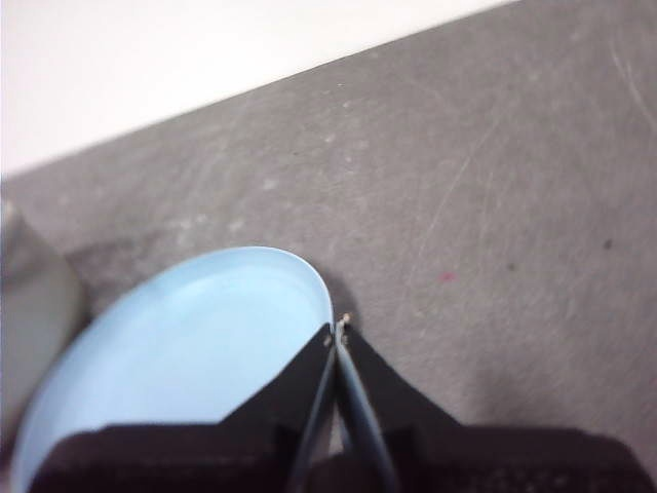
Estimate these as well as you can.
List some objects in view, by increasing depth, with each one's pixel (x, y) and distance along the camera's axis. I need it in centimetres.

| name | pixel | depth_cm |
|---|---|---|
| gray cup | [43, 303] | 30.9 |
| light blue plate | [191, 343] | 31.7 |

